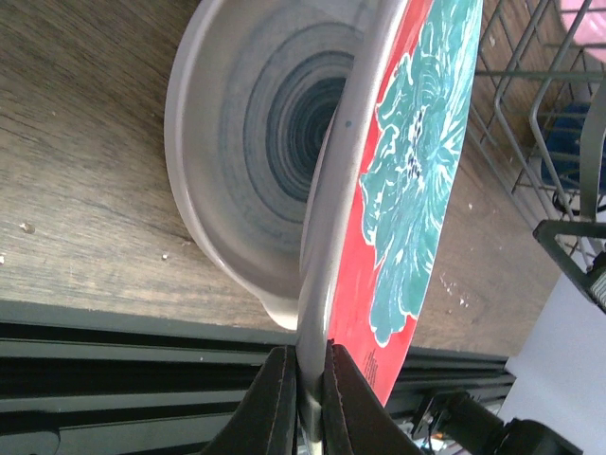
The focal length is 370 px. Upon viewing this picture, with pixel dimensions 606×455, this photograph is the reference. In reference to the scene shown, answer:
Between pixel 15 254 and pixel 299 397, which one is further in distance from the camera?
pixel 15 254

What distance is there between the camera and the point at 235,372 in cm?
24.7

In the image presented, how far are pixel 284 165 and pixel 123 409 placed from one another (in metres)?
0.155

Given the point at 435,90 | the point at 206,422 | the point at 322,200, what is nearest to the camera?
the point at 322,200

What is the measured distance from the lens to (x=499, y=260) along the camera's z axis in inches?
18.55

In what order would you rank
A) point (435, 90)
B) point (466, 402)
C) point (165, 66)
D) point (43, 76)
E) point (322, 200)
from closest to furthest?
1. point (322, 200)
2. point (43, 76)
3. point (165, 66)
4. point (435, 90)
5. point (466, 402)

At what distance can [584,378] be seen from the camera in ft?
2.244

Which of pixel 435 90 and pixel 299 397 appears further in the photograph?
pixel 435 90

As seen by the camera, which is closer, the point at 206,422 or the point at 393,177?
the point at 393,177

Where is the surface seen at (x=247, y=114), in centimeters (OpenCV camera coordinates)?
(-2.8, -5.4, 17.3)

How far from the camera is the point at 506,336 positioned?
61.4 centimetres

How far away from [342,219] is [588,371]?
33.04 inches

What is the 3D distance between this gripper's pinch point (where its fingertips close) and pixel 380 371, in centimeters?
12.4

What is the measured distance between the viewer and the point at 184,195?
160 millimetres

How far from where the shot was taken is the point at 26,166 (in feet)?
0.442

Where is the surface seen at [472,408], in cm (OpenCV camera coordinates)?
(22.4, 24.1, 49.9)

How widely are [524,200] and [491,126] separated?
15.9cm

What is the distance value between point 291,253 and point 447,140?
0.112 metres

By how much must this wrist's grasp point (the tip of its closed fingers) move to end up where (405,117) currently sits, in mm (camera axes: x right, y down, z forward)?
(41, -82, 59)

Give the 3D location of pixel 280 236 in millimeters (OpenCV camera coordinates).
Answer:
(-15, 3, 212)

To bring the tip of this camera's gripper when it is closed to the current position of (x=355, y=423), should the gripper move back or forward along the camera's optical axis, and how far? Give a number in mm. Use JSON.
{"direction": "back", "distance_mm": 38}

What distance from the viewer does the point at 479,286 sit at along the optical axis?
0.459m

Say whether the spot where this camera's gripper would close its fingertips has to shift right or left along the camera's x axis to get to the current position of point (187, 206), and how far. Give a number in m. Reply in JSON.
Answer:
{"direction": "left", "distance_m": 0.052}

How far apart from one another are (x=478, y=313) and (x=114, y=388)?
44.5 cm

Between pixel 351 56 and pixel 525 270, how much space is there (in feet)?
1.620

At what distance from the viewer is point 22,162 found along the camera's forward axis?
134mm

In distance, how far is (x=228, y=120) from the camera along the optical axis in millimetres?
169
